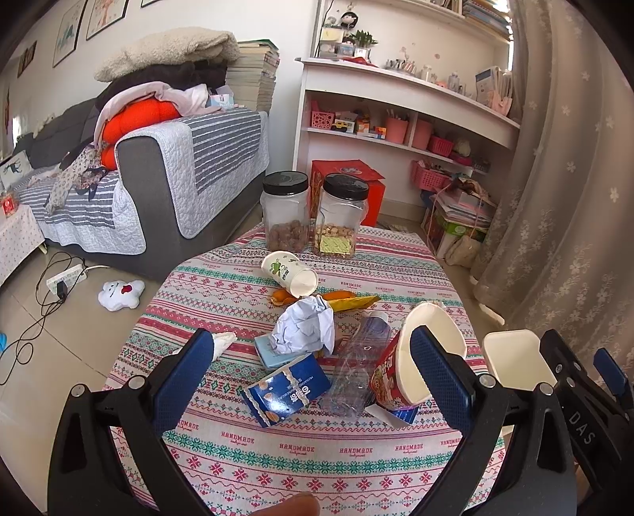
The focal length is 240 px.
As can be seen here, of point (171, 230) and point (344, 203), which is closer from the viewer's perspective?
point (344, 203)

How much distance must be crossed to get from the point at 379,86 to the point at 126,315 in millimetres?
1138

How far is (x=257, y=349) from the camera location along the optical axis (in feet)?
1.006

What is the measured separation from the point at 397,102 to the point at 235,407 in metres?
0.951

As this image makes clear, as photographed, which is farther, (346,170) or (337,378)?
(346,170)

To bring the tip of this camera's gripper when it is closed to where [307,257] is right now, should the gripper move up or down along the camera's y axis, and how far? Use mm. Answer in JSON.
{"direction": "up", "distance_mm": 46}

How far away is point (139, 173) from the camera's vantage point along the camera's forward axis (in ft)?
1.533

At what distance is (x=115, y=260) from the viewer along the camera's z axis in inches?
26.48

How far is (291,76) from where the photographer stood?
95.2 cm

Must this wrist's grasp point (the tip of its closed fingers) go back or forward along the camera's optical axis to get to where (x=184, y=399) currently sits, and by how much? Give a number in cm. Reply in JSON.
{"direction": "back", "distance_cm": 5.7}

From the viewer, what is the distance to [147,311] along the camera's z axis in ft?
1.148

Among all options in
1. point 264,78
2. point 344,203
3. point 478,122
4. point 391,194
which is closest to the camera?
point 344,203

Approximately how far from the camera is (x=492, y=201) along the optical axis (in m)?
0.877

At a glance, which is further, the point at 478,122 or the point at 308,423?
the point at 478,122

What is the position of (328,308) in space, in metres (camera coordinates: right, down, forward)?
(0.020, 0.056, 0.294)

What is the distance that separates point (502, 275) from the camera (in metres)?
0.708

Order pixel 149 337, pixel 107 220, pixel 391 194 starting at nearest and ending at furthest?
1. pixel 149 337
2. pixel 107 220
3. pixel 391 194

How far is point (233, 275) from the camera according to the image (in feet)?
1.495

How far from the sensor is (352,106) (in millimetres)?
1000

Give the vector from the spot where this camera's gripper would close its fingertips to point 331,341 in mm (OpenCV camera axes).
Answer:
(24, 61, 154)

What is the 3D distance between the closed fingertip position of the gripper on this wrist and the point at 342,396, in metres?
0.192

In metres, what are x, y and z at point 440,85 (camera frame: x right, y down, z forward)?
(0.620, -0.851, 0.821)

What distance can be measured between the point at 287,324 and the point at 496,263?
855mm

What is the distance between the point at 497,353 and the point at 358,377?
411 mm

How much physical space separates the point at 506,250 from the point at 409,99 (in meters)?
0.644

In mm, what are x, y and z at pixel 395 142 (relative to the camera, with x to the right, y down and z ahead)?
(399, -575, 1020)

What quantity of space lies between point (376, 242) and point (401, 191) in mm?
859
